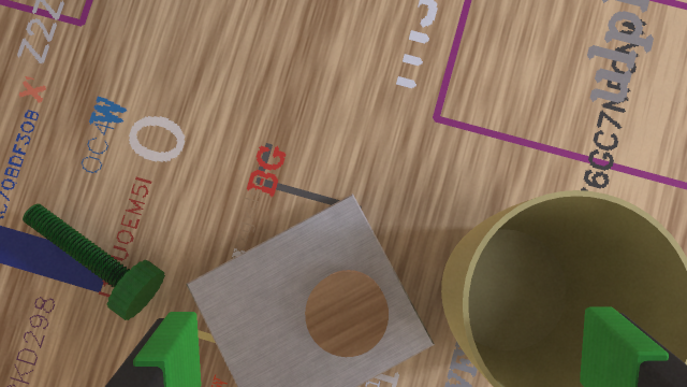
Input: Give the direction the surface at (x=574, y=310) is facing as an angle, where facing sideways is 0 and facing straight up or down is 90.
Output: 9°.
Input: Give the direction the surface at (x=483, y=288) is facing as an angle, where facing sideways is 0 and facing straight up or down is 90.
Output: 90°.
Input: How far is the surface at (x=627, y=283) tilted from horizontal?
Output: 87°.
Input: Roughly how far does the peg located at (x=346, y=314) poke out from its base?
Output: 20 mm.
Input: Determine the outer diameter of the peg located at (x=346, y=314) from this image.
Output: 24 mm.
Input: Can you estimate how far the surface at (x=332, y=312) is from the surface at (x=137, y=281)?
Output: 64 mm.
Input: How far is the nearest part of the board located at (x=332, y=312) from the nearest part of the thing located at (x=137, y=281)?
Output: 9 mm.
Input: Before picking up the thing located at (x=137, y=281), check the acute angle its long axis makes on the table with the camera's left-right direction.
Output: 35°.
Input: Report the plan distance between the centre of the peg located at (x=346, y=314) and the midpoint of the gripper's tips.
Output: 10 mm.
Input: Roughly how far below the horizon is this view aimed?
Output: 84°.
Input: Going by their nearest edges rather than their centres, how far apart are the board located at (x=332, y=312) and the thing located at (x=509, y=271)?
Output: 8 mm.
